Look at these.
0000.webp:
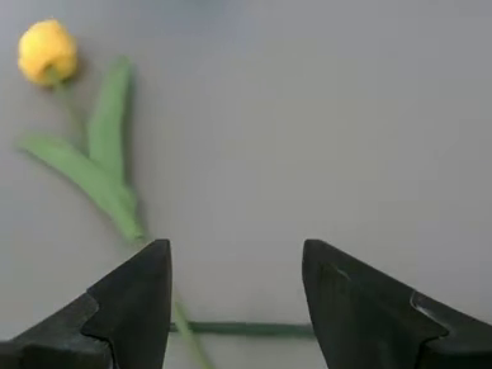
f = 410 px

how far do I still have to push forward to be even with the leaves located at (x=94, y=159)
Something like 101 mm.
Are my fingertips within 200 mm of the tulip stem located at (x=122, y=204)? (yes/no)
Yes.
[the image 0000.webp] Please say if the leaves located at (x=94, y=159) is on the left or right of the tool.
Left, I think.
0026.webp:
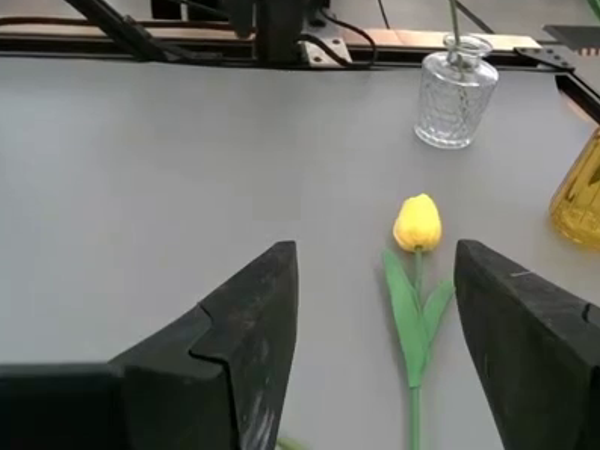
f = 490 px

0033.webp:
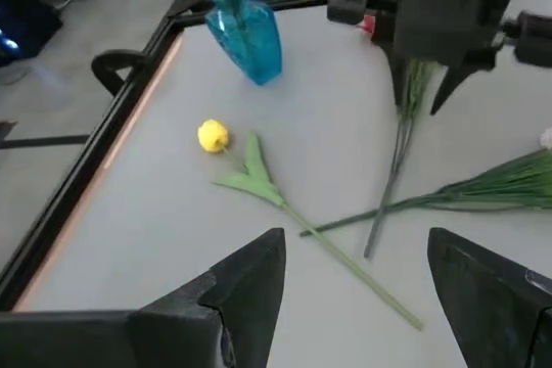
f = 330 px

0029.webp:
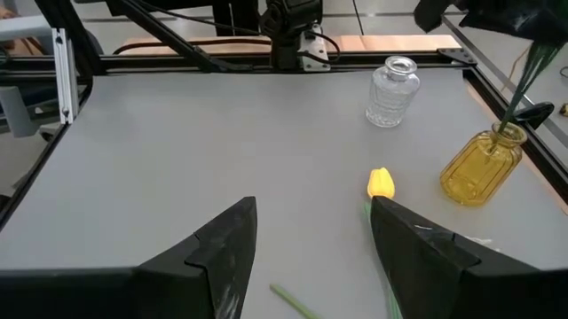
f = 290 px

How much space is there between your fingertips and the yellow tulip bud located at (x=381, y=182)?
I'd put it at 280 mm.
